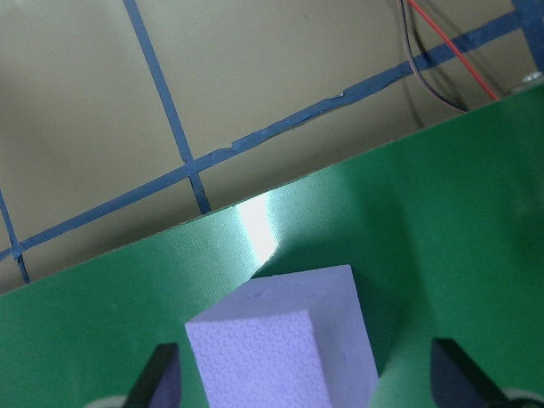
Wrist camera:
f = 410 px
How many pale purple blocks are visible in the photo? There is one pale purple block visible.
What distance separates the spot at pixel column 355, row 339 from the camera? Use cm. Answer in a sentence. The depth is 19.2cm.
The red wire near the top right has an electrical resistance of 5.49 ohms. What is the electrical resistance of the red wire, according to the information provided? The electrical resistance of the red wire is 5.49 ohms.
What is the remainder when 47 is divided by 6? The remainder when 47 is divided by 6 is 5.
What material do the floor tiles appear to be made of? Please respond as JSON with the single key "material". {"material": "ceramic"}
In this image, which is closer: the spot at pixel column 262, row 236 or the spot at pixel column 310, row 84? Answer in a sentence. The spot at pixel column 262, row 236 is closest.
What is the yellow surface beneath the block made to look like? The surface is green, not yellow.
